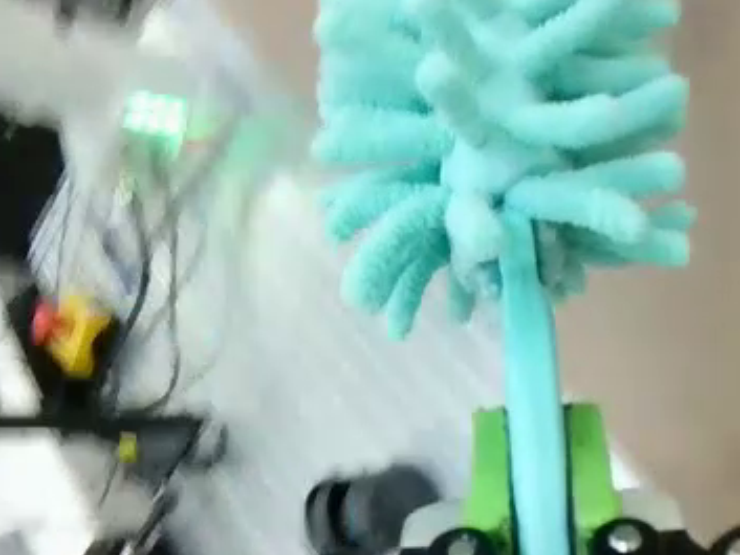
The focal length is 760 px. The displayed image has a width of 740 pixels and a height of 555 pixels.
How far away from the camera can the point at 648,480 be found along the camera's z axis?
0.408m

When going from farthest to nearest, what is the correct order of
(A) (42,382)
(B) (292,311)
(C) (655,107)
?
(A) (42,382) → (B) (292,311) → (C) (655,107)

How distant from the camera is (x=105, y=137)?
0.825 metres

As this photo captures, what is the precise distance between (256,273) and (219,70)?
0.250m

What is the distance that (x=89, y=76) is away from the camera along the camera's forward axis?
760 mm

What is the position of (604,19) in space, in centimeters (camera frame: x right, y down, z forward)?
(4.2, -4.6, 12.7)

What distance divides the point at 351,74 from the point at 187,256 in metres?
0.723

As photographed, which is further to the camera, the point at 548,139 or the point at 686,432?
the point at 686,432

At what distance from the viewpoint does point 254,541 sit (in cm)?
74.5

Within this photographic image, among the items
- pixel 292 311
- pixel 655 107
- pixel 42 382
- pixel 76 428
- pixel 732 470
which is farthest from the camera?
pixel 42 382

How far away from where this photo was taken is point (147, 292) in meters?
0.871

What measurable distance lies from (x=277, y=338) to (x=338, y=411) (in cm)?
10.2

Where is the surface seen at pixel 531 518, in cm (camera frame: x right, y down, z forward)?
(2.5, 3.9, 11.7)

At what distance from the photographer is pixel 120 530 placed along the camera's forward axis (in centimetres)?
78.7

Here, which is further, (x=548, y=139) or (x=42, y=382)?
(x=42, y=382)

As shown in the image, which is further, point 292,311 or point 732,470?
point 292,311

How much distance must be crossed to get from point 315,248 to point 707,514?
0.449m

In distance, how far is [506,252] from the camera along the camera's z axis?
136 mm

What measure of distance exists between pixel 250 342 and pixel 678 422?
0.473 metres

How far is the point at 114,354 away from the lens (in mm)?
902

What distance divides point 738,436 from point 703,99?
0.642ft

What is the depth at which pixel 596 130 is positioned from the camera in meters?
0.128

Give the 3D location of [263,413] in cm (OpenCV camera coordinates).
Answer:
(-10.9, 13.7, 75.5)
